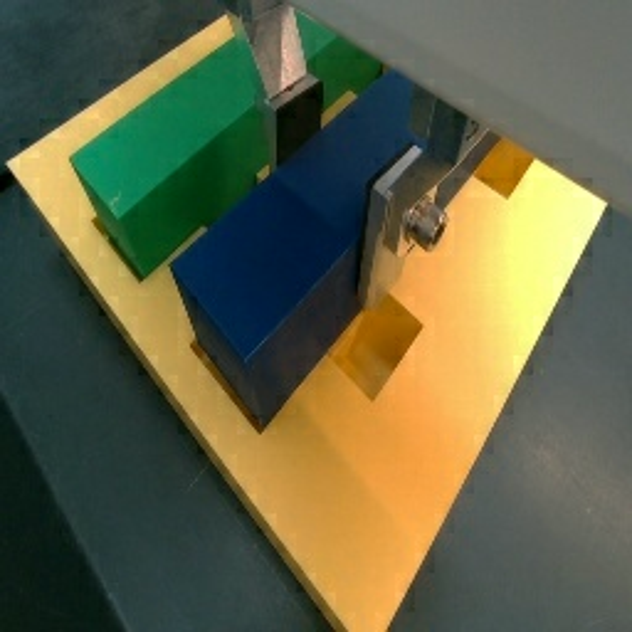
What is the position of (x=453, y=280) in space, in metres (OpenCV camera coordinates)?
(0.060, -0.012, 0.160)

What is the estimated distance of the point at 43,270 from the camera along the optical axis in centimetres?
23.2

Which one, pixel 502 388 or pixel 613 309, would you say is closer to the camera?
pixel 502 388

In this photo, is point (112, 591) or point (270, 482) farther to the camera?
point (112, 591)

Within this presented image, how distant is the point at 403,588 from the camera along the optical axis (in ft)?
0.37

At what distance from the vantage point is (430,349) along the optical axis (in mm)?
147

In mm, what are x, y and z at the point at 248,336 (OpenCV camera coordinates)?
(-16, 4, 105)

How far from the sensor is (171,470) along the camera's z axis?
18.2 centimetres

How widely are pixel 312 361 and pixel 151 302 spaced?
0.230ft

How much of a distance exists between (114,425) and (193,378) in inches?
2.98

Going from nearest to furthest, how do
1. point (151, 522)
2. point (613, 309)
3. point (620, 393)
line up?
1. point (151, 522)
2. point (620, 393)
3. point (613, 309)

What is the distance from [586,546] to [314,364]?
136mm

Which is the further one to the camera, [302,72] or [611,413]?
[611,413]

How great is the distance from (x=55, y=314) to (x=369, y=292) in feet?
0.62

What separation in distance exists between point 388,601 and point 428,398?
0.170 feet

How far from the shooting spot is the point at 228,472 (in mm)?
135

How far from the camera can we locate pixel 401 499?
0.12 meters

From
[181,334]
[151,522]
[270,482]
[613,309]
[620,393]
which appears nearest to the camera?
[270,482]

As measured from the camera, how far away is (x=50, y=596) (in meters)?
0.14

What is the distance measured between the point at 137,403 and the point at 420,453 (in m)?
0.14

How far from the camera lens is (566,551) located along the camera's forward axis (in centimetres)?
16.6

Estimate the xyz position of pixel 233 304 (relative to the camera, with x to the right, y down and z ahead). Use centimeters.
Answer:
(-2.1, -0.3, 10.9)

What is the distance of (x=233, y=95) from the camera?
16.9 centimetres
